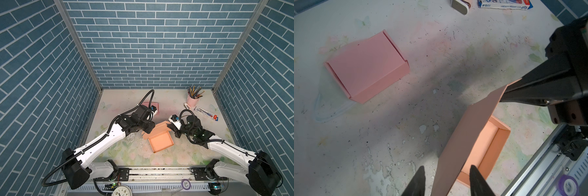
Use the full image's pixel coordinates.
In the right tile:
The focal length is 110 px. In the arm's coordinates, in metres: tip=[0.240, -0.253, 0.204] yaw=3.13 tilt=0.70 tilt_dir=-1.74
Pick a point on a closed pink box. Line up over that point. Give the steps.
Closed pink box: pixel (366, 66)
Spot straight below the gripper: (435, 146)
Offset right in the picture ≈ -0.167 m
Offset up in the picture ≈ 0.176 m
Picture right, in the arm's axes = (cos(yaw), sin(yaw)) = (cos(3.13), sin(3.13)) = (-1.000, 0.012)
Picture up, in the arm's axes = (-sin(yaw), cos(yaw)) = (-0.012, -1.000)
Move = offset right × picture right + offset up × picture up = -0.167 × (-1.000, 0.012) + 0.176 × (-0.012, -1.000) = (0.165, -0.178) m
Target = tip + move = (0.240, -0.253) + (0.165, -0.178) = (0.405, -0.431) m
Distance to move = √(0.165² + (-0.178)²) = 0.243 m
Lined up already (within 0.02 m)? 0.243 ≥ 0.02, so no
